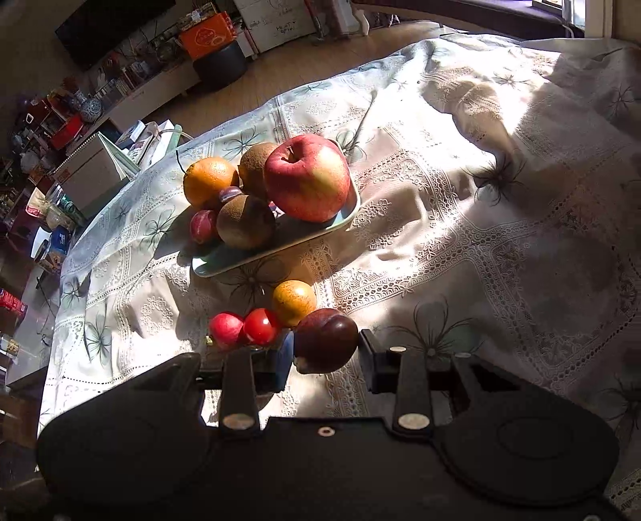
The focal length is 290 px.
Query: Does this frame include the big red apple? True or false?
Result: true
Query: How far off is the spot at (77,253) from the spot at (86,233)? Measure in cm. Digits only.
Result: 5.1
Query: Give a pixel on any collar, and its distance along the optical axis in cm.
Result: not in view
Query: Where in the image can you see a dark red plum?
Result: (325,340)
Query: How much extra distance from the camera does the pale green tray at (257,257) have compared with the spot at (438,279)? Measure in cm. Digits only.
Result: 5.1
